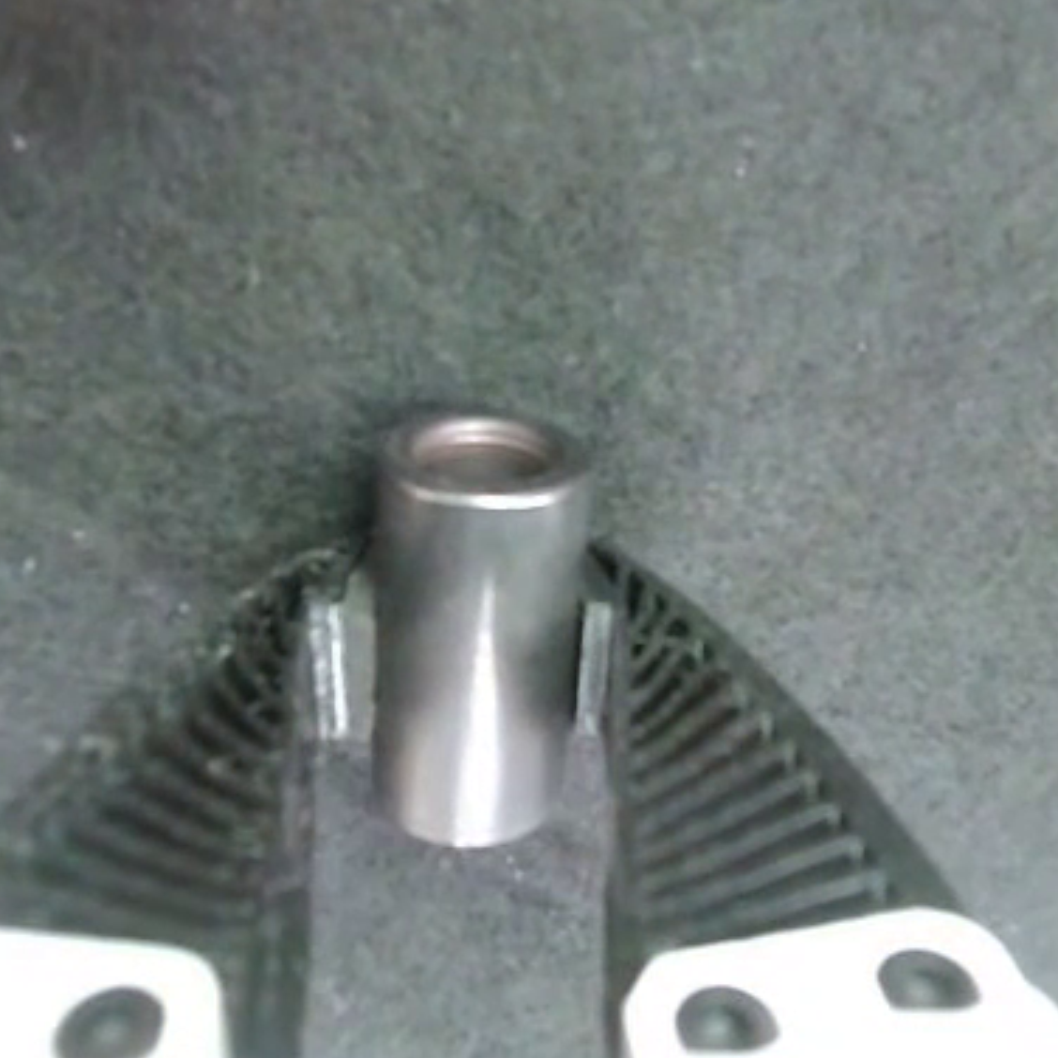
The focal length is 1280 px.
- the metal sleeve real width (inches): 0.7
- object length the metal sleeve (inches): 1.6
